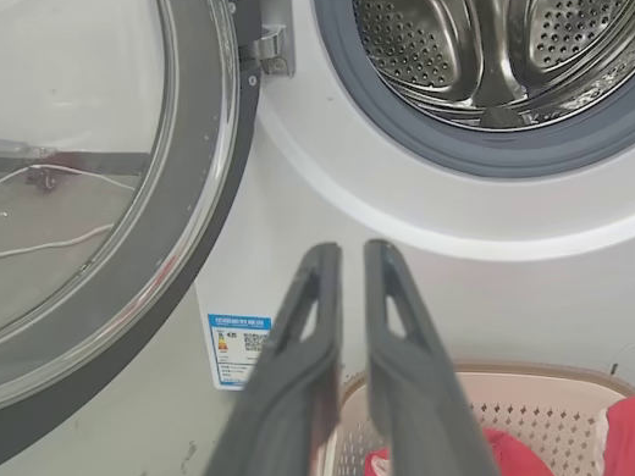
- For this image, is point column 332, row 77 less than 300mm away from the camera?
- Nope.
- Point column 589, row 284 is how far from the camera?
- Estimated at 564mm.
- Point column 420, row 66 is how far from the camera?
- Maybe 855mm.
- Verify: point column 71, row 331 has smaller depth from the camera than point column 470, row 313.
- Yep.
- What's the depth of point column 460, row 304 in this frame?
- It's roughly 599mm from the lens.
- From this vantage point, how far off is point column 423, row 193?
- Its depth is about 555mm.
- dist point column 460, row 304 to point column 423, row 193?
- It's about 127mm.
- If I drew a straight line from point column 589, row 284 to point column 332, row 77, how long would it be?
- approx 317mm
